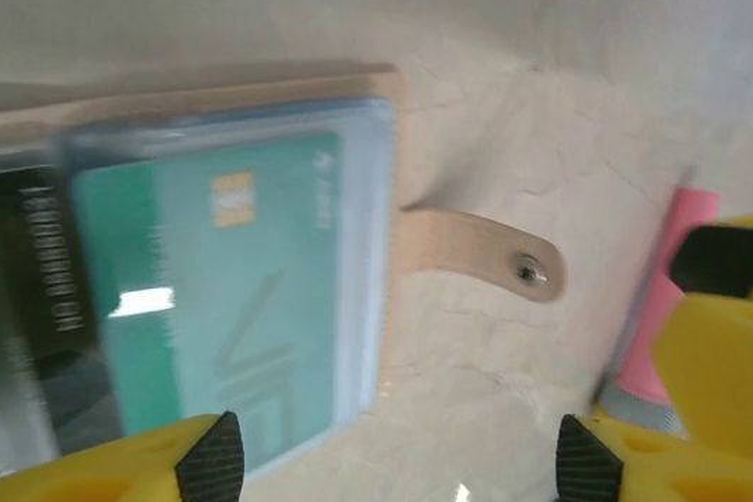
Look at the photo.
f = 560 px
From the camera's view, which side of the pink microphone should I push, right or left, to slide it away from the teal-green card seen at (212, 245)?
left

Assuming x increases rightward, does the teal-green card seen at (212, 245) have a larger x-coordinate than the image's centre pixel?
no

First claim: the teal-green card seen at (212, 245) is closer to the camera than the pink microphone. Second claim: the pink microphone is closer to the camera than the teal-green card seen at (212, 245). Which should be accepted, the first claim or the second claim?
the first claim

In a coordinate system for this image where y increases upward, would the pink microphone get a lower y value than the teal-green card seen at (212, 245)?
yes

Would the teal-green card seen at (212, 245) take up less of the picture if it were relocated to the pink microphone's position?
yes

